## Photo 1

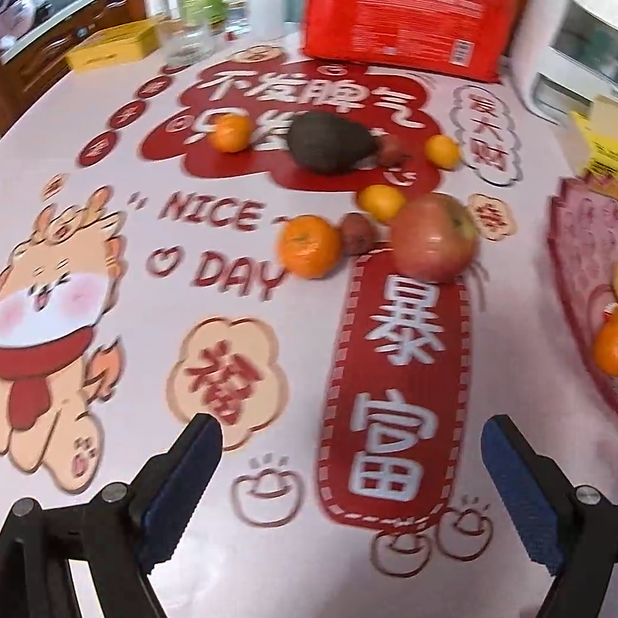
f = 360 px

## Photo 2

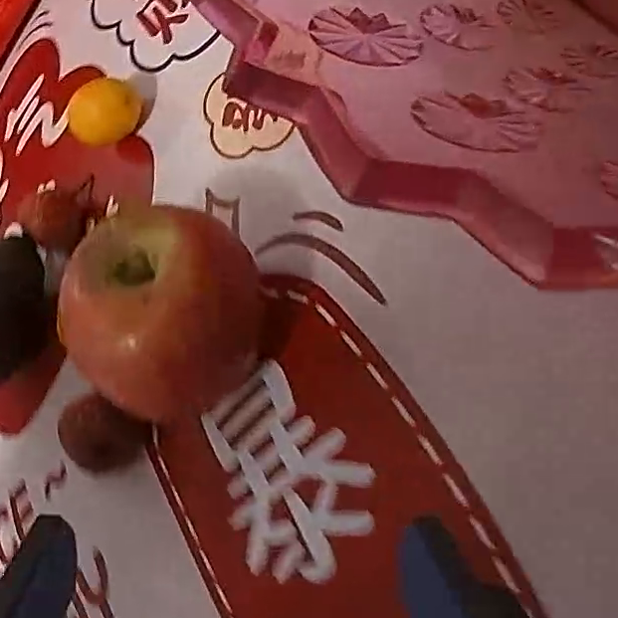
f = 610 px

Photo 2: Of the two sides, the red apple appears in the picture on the left.
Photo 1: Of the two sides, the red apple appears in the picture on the right.
